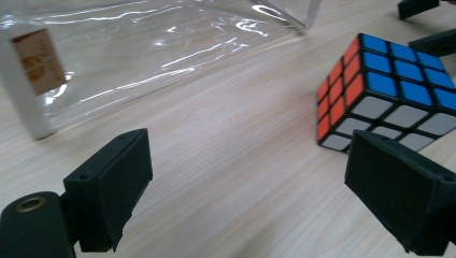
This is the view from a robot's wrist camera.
* **length estimate for the small brown label:** 3.0 cm
* **the cube depth:** 12.3 cm
